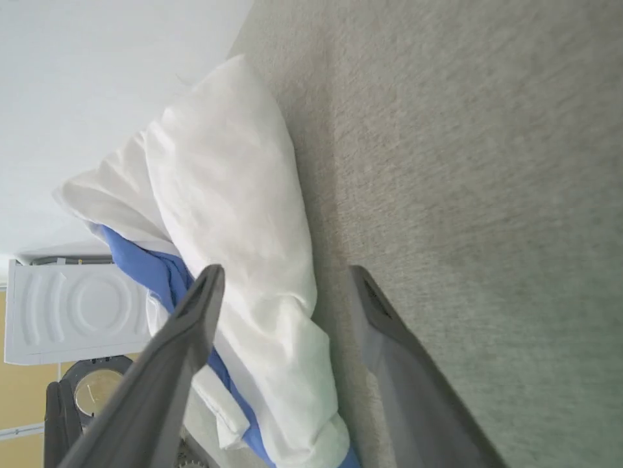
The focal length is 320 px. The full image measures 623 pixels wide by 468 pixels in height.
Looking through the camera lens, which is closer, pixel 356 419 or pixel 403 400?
pixel 403 400

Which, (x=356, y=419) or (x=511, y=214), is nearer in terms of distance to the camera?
(x=511, y=214)

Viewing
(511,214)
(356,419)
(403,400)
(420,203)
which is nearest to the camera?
(403,400)

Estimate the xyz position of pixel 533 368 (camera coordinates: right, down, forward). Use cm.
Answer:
(6.4, 3.9, 9.5)

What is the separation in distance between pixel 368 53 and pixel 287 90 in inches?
3.11

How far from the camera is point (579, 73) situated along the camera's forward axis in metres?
0.086

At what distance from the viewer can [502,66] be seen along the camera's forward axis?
10.3cm

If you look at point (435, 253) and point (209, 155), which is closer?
point (435, 253)

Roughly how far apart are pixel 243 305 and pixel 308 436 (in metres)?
0.069

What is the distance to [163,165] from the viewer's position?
17.0 cm

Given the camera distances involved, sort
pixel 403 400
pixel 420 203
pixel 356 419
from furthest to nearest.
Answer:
pixel 356 419 > pixel 420 203 > pixel 403 400

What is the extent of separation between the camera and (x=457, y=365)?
11.4 centimetres

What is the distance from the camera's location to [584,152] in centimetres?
8.6

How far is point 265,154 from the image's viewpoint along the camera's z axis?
0.537ft

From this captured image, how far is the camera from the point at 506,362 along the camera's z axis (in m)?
0.101

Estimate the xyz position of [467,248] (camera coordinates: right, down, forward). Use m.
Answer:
(0.052, 0.005, 0.111)

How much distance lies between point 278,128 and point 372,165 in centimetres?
5.7

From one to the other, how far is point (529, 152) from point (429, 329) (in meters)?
0.068

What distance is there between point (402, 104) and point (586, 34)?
61mm

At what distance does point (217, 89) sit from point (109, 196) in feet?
0.340

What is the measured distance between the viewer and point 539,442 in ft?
0.309

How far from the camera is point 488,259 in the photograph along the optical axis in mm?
106

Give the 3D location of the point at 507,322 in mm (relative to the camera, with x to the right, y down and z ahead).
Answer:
(60, 27, 101)
